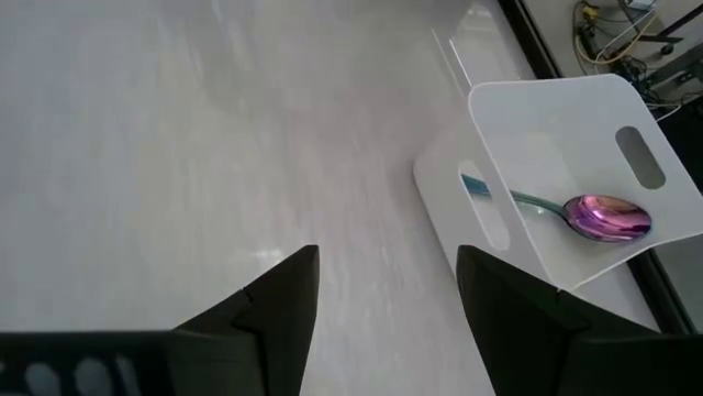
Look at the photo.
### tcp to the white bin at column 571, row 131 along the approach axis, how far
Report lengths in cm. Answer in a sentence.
Measured along the approach axis, the fingertips are short of the white bin at column 571, row 131 by 22.7 cm.

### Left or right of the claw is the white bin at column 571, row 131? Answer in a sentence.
The side of the gripper that the white bin at column 571, row 131 is on is the right.

